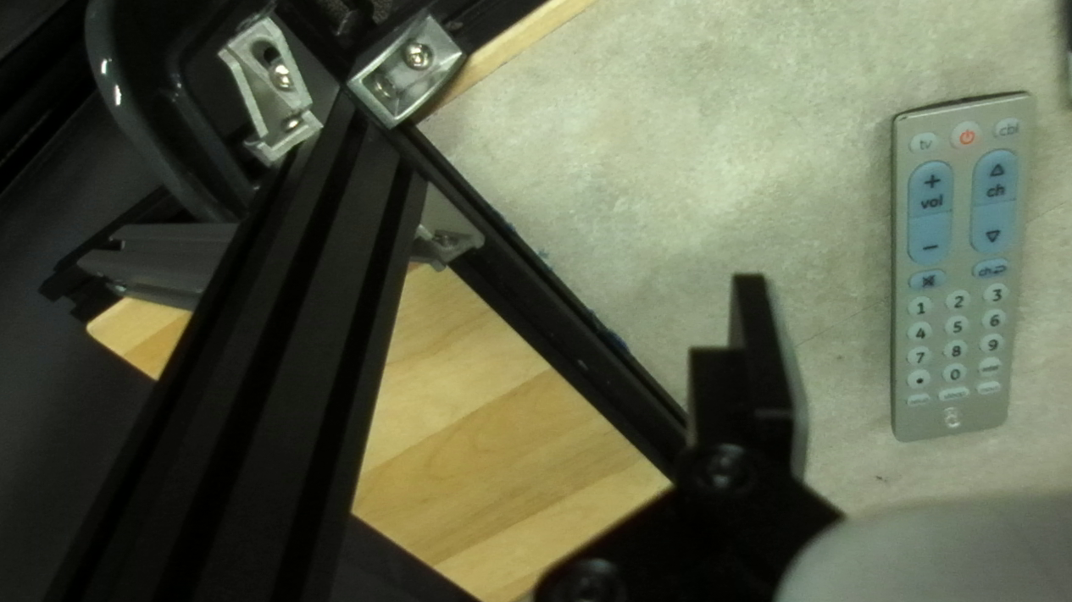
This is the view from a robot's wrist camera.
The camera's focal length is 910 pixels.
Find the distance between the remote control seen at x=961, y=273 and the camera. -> 33.7 centimeters
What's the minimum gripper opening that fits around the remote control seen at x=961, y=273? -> 4.9 centimeters
